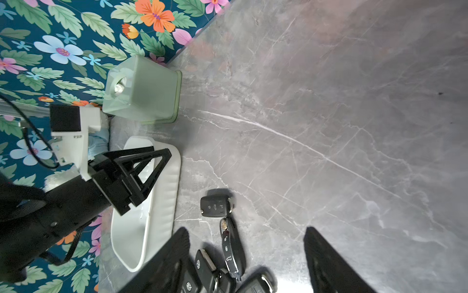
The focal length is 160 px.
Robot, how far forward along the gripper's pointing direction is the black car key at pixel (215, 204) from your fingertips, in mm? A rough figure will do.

142 mm

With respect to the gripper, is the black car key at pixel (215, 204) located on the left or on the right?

left

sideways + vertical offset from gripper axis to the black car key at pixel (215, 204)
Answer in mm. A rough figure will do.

left: 45 mm and down: 124 mm

